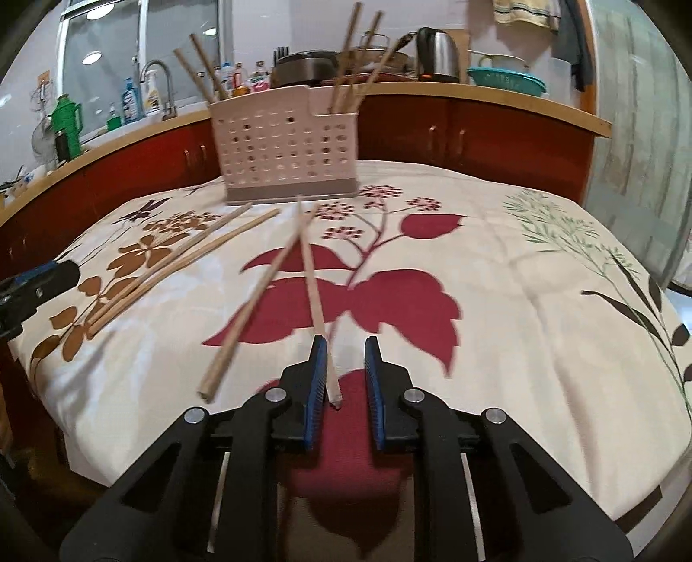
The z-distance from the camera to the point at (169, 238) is 27.0 cm.
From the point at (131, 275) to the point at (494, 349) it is 31.7 cm.
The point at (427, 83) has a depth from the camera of 51.7 cm.
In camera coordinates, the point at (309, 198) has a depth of 31.9 cm.
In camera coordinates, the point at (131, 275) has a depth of 20.8 cm.
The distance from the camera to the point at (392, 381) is 8.9 cm.
